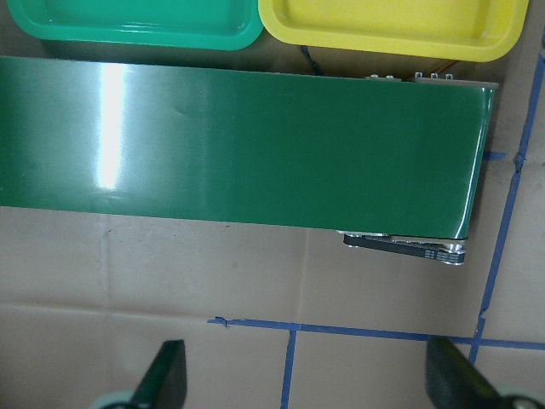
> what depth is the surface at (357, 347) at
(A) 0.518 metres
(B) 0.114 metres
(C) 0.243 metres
A
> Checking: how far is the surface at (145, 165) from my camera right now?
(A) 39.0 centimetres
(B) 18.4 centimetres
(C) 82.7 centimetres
A
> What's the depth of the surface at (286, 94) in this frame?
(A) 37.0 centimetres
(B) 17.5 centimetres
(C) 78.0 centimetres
A
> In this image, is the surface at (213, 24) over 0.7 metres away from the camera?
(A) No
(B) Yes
A
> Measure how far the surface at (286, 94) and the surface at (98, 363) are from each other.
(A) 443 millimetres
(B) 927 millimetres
A
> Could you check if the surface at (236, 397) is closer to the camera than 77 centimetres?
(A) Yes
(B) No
A
